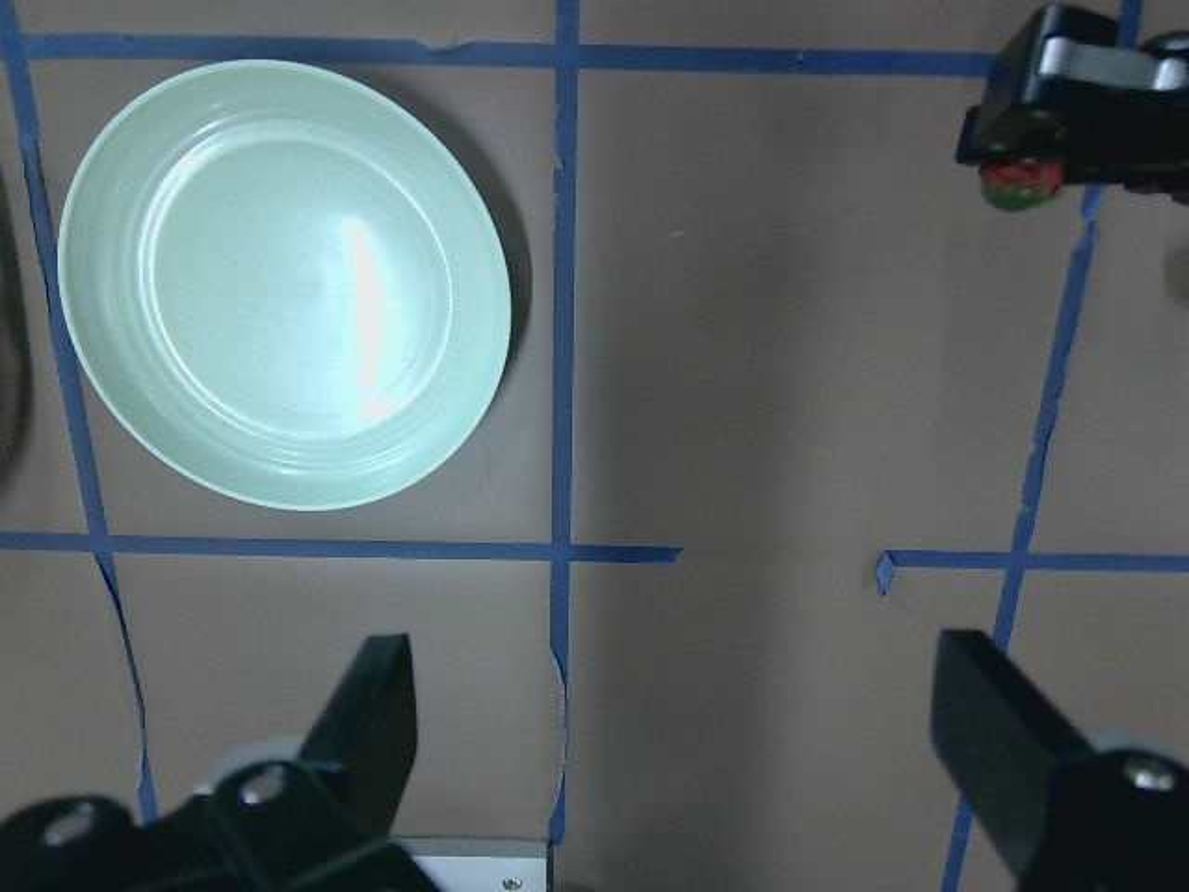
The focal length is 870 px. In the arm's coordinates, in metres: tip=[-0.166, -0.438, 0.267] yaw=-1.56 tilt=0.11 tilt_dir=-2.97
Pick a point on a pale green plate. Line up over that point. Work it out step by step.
Pale green plate: pixel (283, 268)
Spot straight below the gripper: (634, 348)
Error right in the picture ≈ -0.161 m
Error up in the picture ≈ 0.042 m
Picture right, in the arm's axes = (cos(yaw), sin(yaw)) = (cos(-1.56), sin(-1.56)) = (0.011, -1.000)
Picture up, in the arm's axes = (-sin(yaw), cos(yaw)) = (1.000, 0.011)
Move = error right * picture right + error up * picture up = -0.161 * (0.011, -1.000) + 0.042 * (1.000, 0.011) = (0.040, 0.161) m
Goal = tip + move = (-0.166, -0.438) + (0.040, 0.161) = (-0.126, -0.277) m
Distance to move = sqrt(0.040^2 + 0.161^2) = 0.166 m
Lined up before moving (within 0.02 m)? 0.166 >= 0.02, so no
